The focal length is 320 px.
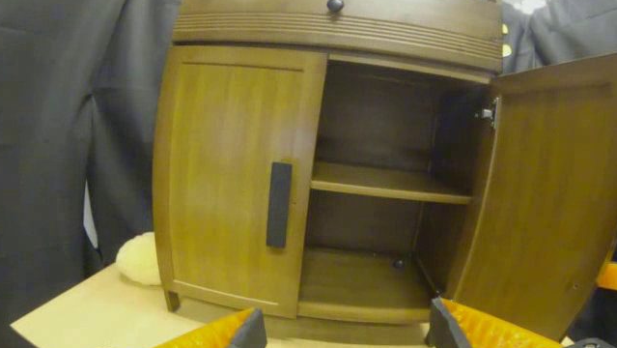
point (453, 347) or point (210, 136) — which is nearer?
point (453, 347)

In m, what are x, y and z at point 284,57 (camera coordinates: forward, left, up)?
(0.453, 0.041, 0.206)

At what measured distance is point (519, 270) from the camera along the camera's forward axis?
0.32 meters

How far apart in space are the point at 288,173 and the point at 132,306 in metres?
0.54

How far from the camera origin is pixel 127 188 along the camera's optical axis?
3.409 ft

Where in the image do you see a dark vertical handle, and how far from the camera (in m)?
(280, 205), 0.463 m

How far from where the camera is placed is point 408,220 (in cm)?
85.4

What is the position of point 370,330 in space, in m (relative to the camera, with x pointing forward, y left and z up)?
(0.616, -0.131, -0.408)

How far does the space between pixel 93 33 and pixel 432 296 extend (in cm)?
141.7

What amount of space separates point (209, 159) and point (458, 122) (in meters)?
0.50

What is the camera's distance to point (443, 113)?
0.71 meters

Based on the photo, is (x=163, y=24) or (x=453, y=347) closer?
(x=453, y=347)

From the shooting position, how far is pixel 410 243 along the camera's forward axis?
0.87 metres

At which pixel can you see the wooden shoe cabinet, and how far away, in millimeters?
(343, 20), 435 millimeters

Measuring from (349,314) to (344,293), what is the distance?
0.07m

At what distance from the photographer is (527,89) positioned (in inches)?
12.72

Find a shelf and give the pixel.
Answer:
(386, 183)

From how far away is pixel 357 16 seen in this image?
43.2 centimetres

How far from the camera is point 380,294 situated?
0.63 metres

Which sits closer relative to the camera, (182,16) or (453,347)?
(453,347)
